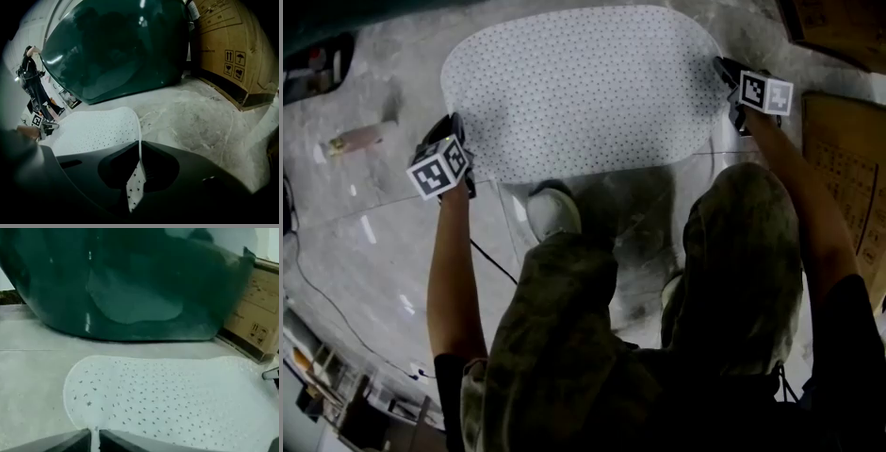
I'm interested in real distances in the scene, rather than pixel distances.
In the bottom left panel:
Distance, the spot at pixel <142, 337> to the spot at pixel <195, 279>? roughly 0.221 m
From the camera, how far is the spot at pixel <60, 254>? roughly 0.202 m
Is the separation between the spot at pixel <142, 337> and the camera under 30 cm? nope
